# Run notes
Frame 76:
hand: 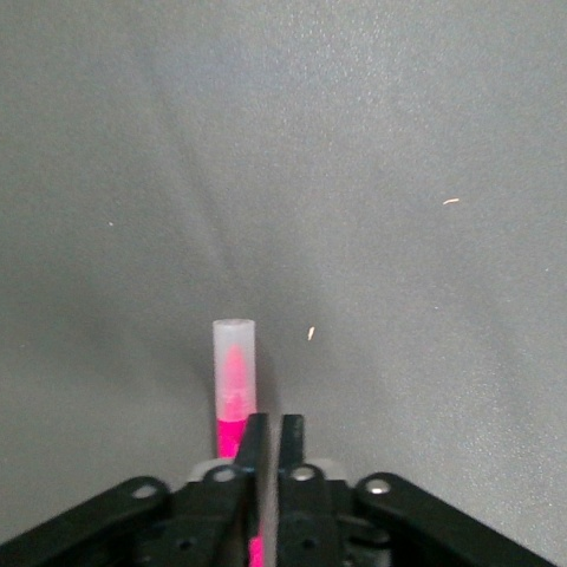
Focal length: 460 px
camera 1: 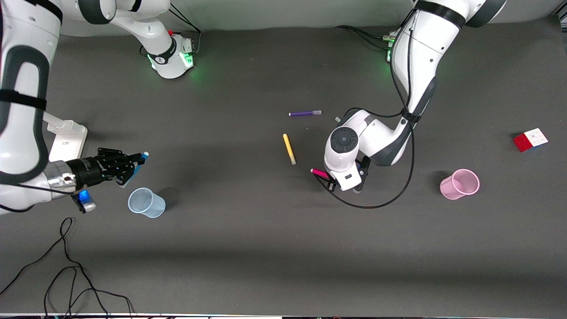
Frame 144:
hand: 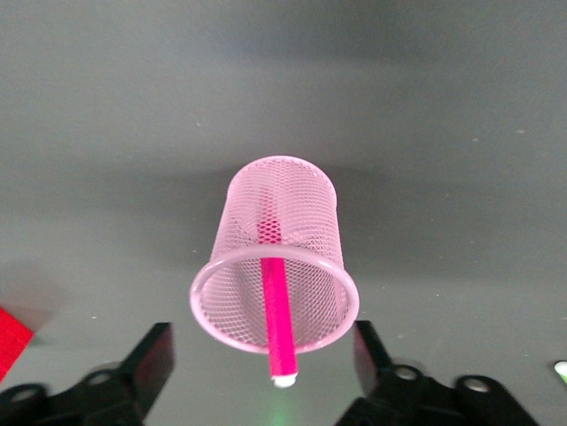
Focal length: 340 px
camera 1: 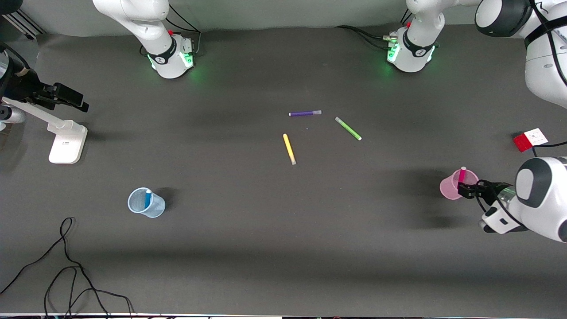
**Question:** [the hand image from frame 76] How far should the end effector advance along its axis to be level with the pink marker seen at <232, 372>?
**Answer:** 1.4cm

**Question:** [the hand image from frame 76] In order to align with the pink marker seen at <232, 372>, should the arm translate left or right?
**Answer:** left

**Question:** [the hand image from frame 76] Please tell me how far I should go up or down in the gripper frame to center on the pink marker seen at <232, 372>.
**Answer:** up: 2.9cm

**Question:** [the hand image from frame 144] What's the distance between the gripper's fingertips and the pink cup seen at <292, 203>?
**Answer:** 7.7cm

